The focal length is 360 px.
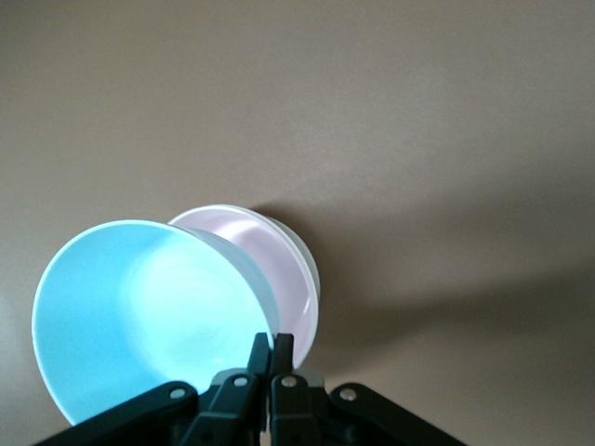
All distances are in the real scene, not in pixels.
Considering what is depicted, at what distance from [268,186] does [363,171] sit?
6.8 centimetres

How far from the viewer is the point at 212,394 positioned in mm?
118

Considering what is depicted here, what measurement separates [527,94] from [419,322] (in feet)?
0.489

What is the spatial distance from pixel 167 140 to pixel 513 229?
0.248m

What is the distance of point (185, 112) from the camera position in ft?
0.892

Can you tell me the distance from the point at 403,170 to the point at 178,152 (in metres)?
0.168

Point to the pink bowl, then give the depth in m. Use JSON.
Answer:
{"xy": [289, 269], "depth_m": 0.244}

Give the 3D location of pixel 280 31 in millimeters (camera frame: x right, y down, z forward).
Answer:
(-13, -130, 241)

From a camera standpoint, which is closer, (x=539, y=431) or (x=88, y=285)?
(x=88, y=285)

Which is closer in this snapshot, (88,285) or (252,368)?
(252,368)

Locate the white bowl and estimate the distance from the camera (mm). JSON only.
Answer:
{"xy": [308, 253], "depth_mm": 248}

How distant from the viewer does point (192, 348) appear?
198 mm

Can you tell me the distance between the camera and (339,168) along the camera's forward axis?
23.9 centimetres

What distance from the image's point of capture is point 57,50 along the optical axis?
305mm

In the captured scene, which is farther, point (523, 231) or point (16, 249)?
point (16, 249)

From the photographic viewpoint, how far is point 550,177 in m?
0.200

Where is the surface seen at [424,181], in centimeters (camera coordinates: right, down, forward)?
(7.7, -2.6, 22.2)

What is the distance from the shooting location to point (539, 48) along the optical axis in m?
0.195

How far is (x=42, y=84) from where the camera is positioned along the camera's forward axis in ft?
1.032
